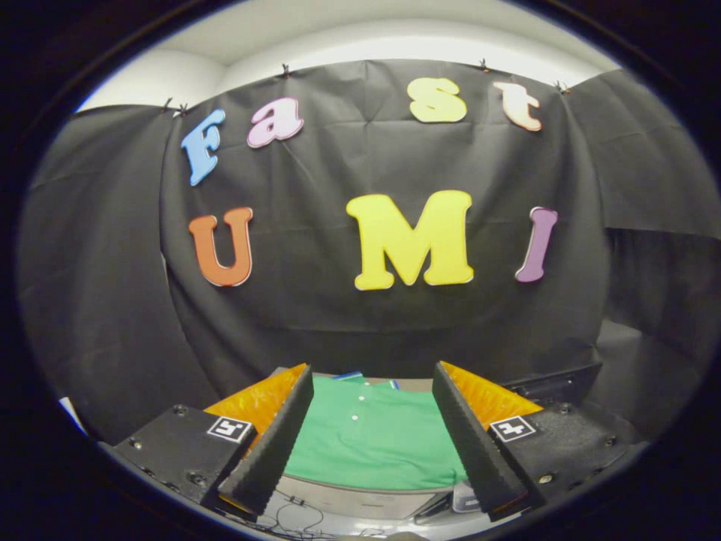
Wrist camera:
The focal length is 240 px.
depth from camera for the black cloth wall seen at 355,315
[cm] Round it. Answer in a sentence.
From the viewpoint of this photo, the black cloth wall seen at 355,315 is 76 cm away.

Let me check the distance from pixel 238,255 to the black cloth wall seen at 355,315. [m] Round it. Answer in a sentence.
Measured point to point, pixel 238,255 and the black cloth wall seen at 355,315 are 0.46 m apart.

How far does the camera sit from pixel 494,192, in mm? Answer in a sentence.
The estimated depth of pixel 494,192 from the camera is 606 mm.

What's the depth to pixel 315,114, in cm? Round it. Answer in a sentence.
In this image, the depth of pixel 315,114 is roughly 61 cm.

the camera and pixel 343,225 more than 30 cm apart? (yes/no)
yes

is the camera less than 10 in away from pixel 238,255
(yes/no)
no

